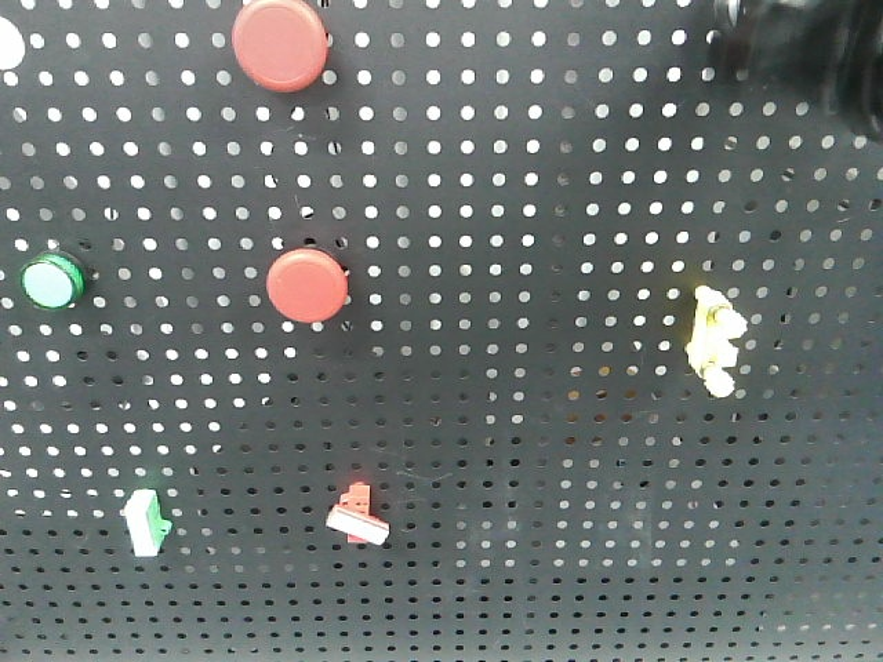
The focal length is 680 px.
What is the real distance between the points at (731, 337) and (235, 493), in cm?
29.4
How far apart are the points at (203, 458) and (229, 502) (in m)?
0.035
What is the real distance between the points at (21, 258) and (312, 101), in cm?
16.9
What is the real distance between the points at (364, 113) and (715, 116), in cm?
16.6
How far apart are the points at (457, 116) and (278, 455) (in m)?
0.218
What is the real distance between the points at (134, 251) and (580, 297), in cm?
23.1
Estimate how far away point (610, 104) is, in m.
0.320
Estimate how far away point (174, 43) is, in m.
0.301
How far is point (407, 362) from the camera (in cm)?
37.5
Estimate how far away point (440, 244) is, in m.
0.346
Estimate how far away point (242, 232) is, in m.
0.339
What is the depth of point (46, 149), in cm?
32.0
